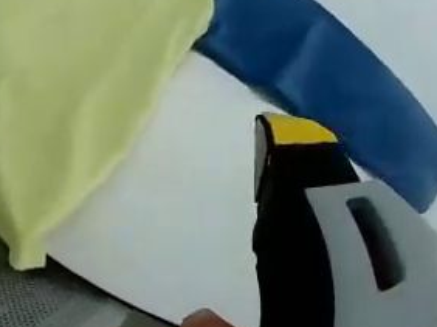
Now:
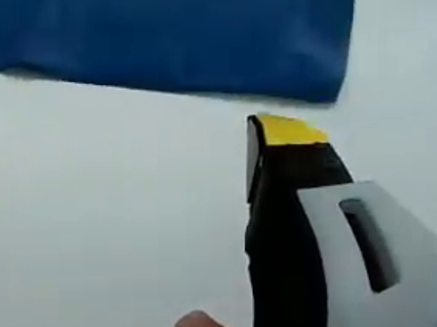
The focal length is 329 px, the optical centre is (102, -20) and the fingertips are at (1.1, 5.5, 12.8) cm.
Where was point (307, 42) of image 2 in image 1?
[424, 170]
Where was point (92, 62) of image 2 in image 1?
[321, 115]
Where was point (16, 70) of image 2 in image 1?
[261, 89]
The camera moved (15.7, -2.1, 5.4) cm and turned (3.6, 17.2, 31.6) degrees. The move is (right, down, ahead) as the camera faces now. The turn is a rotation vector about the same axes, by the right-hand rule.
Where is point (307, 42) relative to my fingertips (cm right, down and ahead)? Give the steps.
Match in image 1: (424, 170)
Lens distortion: too large to triangulate
Estimated depth ~ 16.5 cm
Right of the camera ~ 12.2 cm
Down from the camera ~ 3.7 cm
Offset = (right, down, depth) - fingertips = (12.2, 3.7, 16.5) - (1.1, 5.5, 12.8) = (11.1, -1.8, 3.7) cm
Between the fingers? no
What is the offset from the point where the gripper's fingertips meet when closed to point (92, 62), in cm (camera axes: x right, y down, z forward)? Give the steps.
Match in image 1: (321, 115)
Lens distortion: too large to triangulate
Estimated depth ~ 20.9 cm
Right of the camera = (x - centre x) * depth / focal length = (92 - 102) * 20.9 / 329 = -0.6 cm
Down from the camera = (y - centre y) * depth / focal length = (62 - (-20)) * 20.9 / 329 = 5.2 cm
Offset = (right, down, depth) - fingertips = (-0.6, 5.2, 20.9) - (1.1, 5.5, 12.8) = (-1.7, -0.3, 8.1) cm
Between the fingers? no
